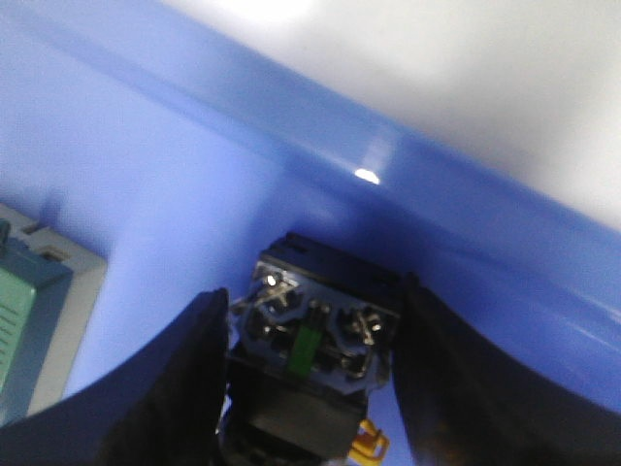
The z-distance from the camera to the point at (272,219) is 13.7 centimeters.
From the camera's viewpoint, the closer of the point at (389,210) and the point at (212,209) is the point at (389,210).
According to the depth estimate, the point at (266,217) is 13.7 centimeters from the camera.
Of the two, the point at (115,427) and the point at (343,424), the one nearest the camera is the point at (115,427).
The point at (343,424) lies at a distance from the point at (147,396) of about 4.7 centimeters.
